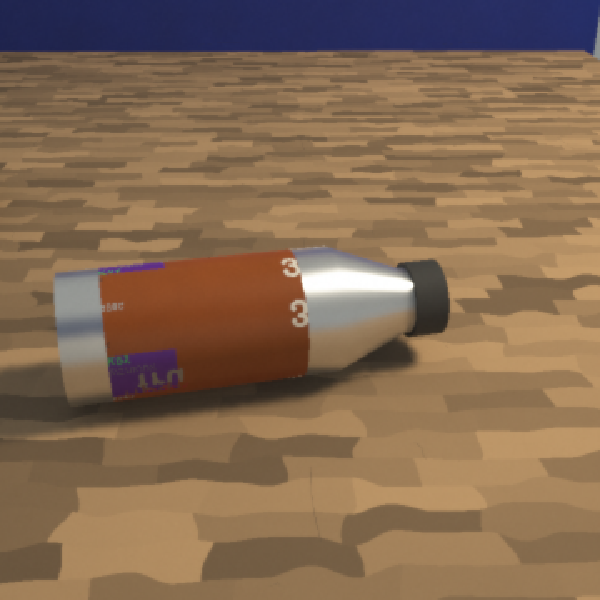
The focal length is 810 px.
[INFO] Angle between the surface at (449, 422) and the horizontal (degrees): 0
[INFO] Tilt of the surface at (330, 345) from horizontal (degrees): 84
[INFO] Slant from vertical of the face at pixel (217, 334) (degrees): 18
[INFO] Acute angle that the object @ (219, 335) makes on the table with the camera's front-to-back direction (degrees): 77
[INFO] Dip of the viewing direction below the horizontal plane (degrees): 27
